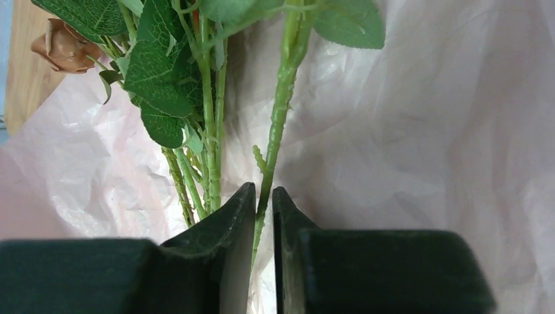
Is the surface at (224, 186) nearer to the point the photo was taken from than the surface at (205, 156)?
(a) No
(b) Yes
(a) No
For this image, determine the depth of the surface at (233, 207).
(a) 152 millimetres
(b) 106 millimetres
(b) 106 millimetres
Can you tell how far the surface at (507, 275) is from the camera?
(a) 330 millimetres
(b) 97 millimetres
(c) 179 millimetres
(b) 97 millimetres
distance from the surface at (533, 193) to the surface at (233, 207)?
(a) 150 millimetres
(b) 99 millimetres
(b) 99 millimetres
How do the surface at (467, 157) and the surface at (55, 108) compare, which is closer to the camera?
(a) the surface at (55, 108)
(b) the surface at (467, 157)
(b) the surface at (467, 157)
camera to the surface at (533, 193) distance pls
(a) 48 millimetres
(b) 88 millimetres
(b) 88 millimetres
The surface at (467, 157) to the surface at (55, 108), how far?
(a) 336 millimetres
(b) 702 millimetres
(a) 336 millimetres
